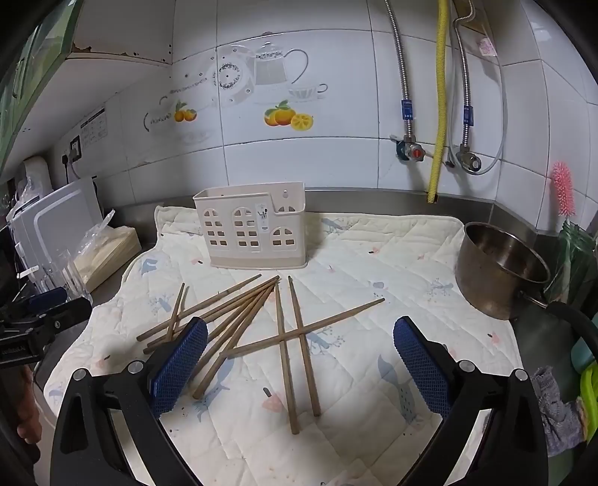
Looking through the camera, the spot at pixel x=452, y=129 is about 0.339 m away.
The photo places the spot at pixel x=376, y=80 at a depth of 0.339 m.
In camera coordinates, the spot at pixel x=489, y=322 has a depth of 0.247 m.
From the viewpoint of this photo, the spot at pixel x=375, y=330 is 0.277 m away.
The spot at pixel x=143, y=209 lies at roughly 0.528 m from the camera.
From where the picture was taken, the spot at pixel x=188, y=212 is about 0.489 m away.
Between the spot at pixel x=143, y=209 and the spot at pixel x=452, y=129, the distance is 0.780 m.
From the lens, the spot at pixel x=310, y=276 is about 0.393 m away.
